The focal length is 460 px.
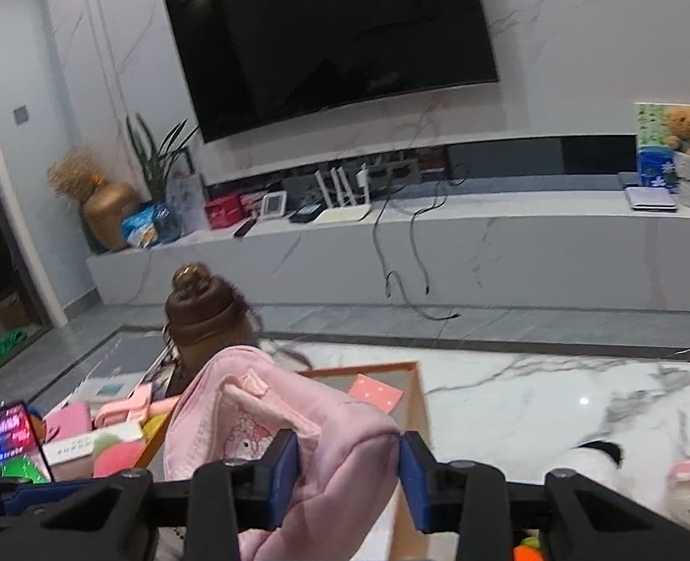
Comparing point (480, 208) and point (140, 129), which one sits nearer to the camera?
point (480, 208)

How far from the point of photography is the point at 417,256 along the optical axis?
1.48m

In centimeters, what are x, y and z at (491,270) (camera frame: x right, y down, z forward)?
(44.8, -3.6, 139.0)

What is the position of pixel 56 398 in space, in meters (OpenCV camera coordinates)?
(-1.191, 0.450, 1.607)

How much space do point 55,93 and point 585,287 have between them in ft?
9.44

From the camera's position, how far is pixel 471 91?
1415 mm

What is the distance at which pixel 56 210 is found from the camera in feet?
7.67

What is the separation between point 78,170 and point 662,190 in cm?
263.8

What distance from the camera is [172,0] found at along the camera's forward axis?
1.58 meters

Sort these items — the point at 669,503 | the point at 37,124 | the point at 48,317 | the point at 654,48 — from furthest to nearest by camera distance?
the point at 48,317, the point at 37,124, the point at 654,48, the point at 669,503

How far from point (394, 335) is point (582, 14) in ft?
3.94

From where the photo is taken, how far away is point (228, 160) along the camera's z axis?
6.452ft

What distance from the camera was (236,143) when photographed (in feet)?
6.25

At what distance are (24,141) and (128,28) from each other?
929 mm

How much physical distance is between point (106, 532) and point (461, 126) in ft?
5.22

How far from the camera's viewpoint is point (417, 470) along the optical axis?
0.10 metres

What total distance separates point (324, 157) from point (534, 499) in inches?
69.59

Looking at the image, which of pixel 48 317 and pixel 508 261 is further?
pixel 48 317

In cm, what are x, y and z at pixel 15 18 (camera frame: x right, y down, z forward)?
(-194.5, -163.7, 193.2)

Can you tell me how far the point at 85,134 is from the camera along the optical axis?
2.29 m

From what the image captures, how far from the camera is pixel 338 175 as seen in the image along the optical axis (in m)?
1.70

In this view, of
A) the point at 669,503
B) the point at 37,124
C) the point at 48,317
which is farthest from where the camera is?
the point at 48,317

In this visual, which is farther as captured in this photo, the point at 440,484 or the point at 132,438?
the point at 132,438
